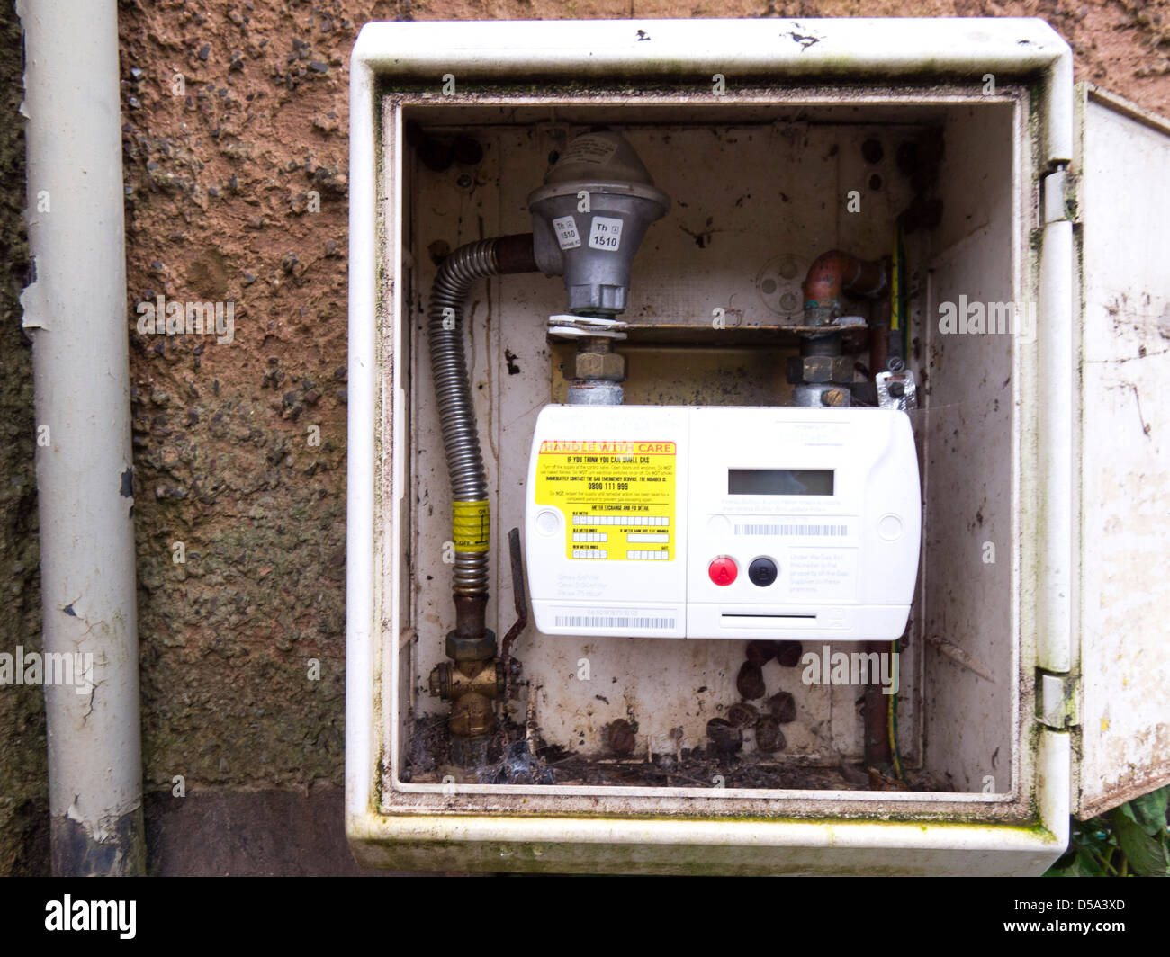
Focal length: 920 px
| longest extent of the union nut at (820, 369) | 0.044 metres |
| the copper pipe at (877, 712)-the gas meter box at (722, 522) closer to camera | the gas meter box |
| the brass fitting at (468, 679) ↔ the yellow warning label at (611, 497) distance | 0.177 metres |
| length of the gas meter box at (722, 522) | 0.241 metres |
| the yellow warning label at (611, 497) grasp width | 0.081 metres |
| the copper pipe at (877, 712) breadth | 0.019 metres |
| width (the flexible metal hose) | 0.022 metres |
